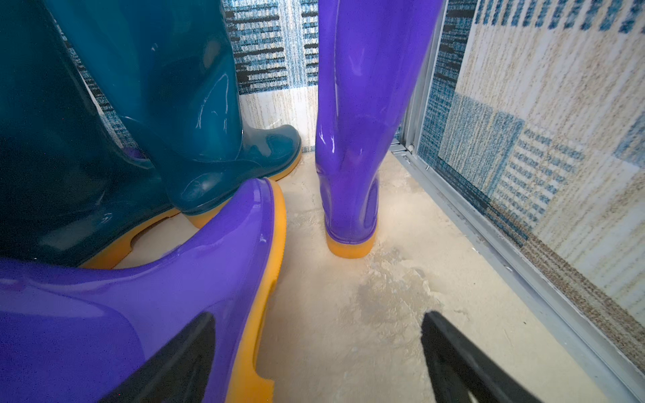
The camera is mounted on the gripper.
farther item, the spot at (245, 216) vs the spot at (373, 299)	the spot at (373, 299)
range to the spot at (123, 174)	27cm
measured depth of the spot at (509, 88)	28cm
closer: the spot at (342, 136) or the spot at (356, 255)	the spot at (342, 136)
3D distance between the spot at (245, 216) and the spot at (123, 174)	20cm
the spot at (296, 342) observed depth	20cm
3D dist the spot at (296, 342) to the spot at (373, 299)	8cm
